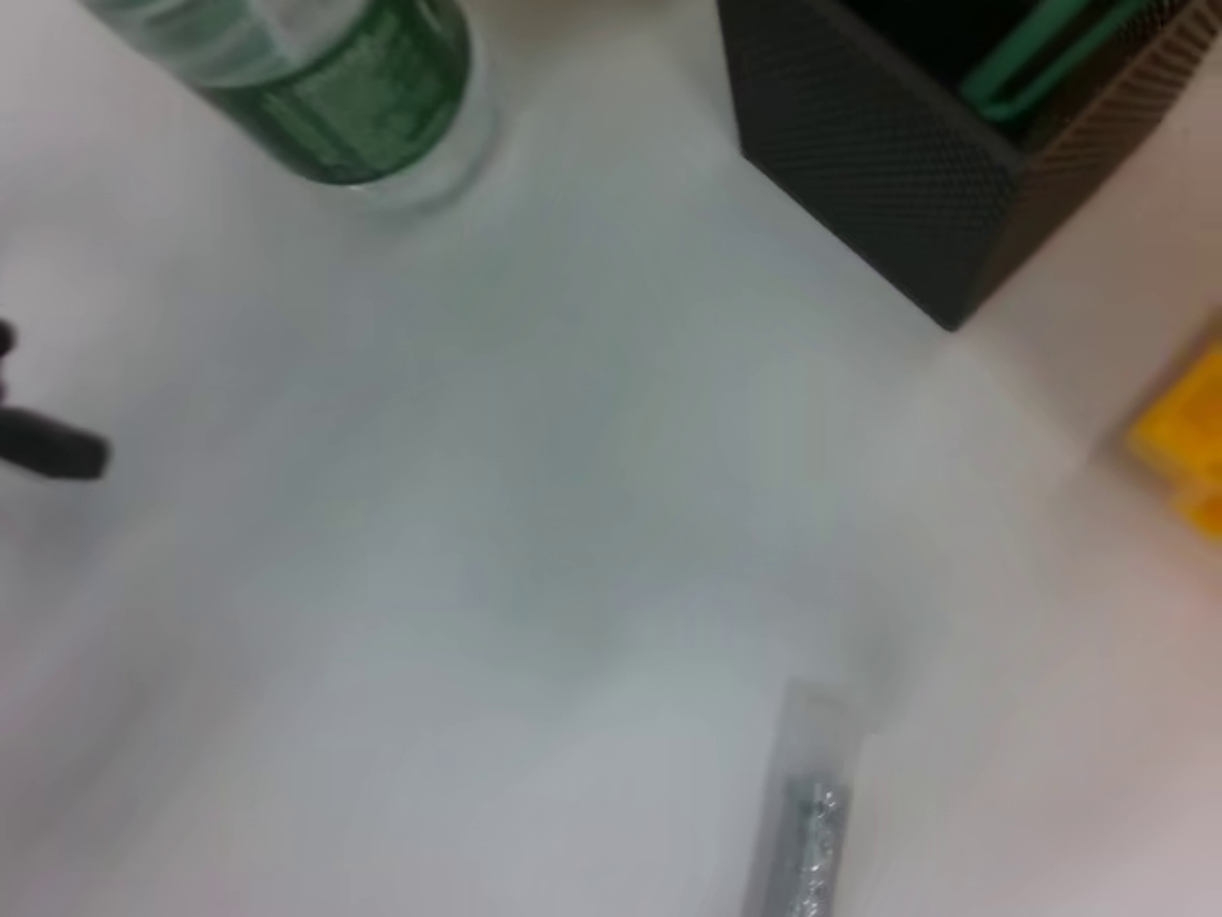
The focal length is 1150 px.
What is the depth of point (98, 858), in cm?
29.7
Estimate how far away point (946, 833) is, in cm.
26.1
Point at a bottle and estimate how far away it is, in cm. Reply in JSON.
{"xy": [342, 79], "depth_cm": 23.6}
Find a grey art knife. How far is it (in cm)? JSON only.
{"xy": [814, 822], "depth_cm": 25.7}
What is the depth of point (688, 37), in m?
0.300
